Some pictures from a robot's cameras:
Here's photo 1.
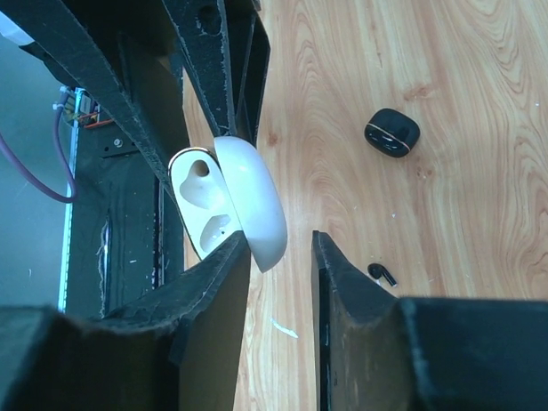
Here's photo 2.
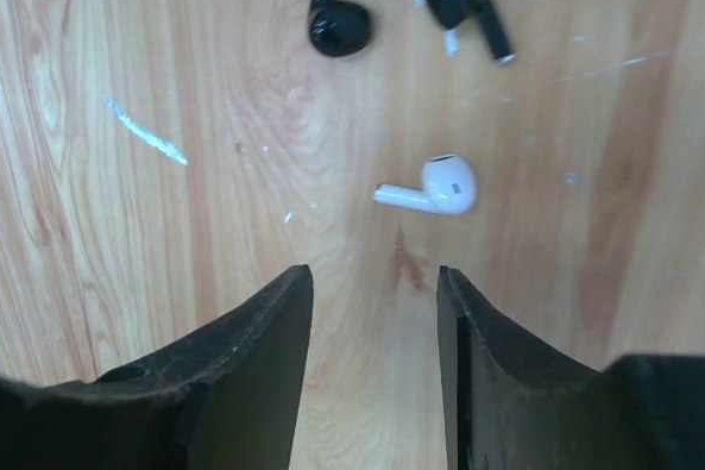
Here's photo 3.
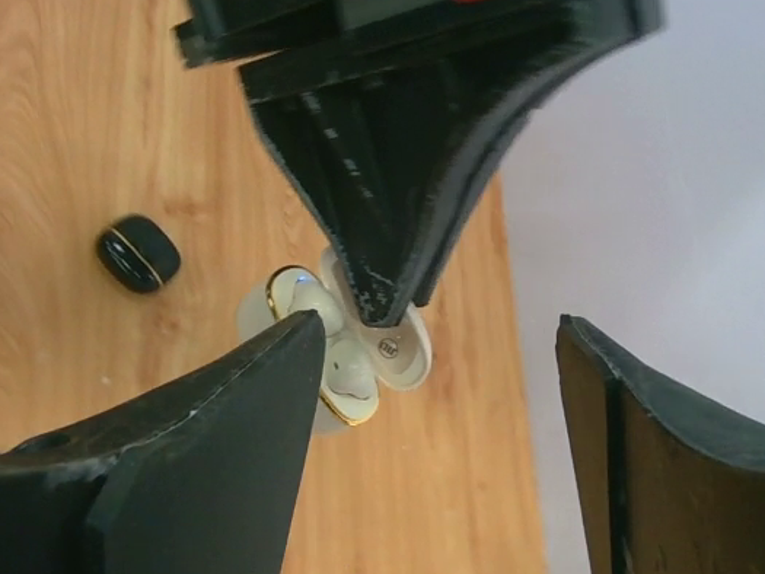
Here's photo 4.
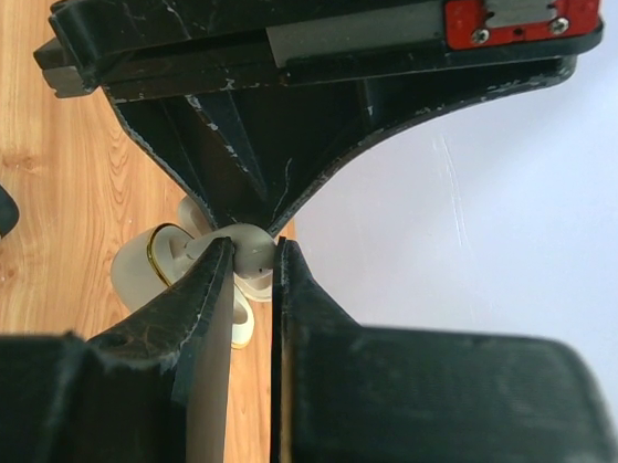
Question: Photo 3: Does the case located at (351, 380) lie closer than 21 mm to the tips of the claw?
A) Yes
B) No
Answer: B) No

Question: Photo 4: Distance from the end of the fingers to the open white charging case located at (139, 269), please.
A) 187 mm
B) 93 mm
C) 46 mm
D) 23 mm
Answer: C) 46 mm

